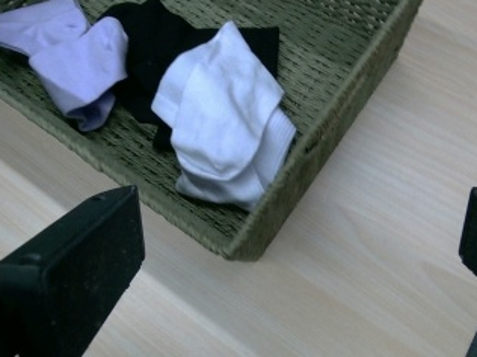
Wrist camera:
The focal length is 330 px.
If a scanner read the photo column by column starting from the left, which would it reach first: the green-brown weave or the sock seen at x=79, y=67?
The sock.
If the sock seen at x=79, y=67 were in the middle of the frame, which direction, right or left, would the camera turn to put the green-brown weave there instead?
Right.
